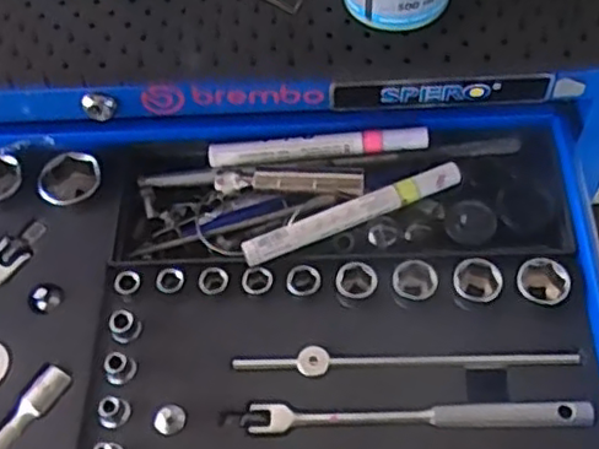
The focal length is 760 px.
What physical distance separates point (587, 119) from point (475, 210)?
9.7 centimetres

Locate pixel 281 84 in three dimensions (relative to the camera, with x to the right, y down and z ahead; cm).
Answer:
(-1.1, -8.5, 46.0)

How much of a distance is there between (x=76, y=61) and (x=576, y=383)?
341 mm

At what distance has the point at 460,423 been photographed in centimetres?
41.4

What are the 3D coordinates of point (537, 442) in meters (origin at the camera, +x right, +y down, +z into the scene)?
(0.126, 0.116, 0.407)

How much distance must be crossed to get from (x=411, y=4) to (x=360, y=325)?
0.615ft

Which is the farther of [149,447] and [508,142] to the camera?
[508,142]

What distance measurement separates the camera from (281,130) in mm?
493

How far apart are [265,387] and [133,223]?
14.2cm

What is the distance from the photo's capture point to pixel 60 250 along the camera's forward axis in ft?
1.588

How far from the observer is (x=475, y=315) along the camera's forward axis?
445 millimetres

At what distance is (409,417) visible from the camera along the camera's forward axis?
41.8 cm

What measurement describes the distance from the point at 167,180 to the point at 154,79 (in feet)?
0.255

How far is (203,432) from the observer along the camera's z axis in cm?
42.1

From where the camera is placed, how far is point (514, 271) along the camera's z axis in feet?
1.465

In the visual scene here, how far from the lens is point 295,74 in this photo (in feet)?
1.466

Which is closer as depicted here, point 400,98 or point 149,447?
point 149,447

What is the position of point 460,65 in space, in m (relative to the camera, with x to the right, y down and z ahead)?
(0.093, -0.092, 0.443)

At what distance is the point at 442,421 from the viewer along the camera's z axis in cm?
41.5

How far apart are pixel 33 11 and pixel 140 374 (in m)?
0.235
